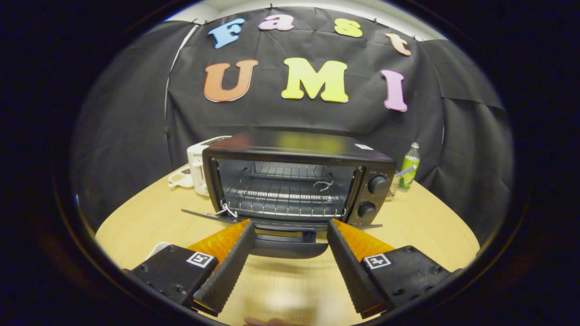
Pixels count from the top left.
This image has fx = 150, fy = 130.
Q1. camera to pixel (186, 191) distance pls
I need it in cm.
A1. Maybe 38.2cm.

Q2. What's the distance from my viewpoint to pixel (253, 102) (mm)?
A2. It's 631mm away.

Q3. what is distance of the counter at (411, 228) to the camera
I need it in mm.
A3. I'd say 232mm.

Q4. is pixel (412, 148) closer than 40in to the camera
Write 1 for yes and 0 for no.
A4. 1

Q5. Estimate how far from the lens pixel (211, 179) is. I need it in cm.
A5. Depth: 20.7cm.

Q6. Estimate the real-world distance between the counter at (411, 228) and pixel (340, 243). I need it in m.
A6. Roughly 0.303m in a straight line.

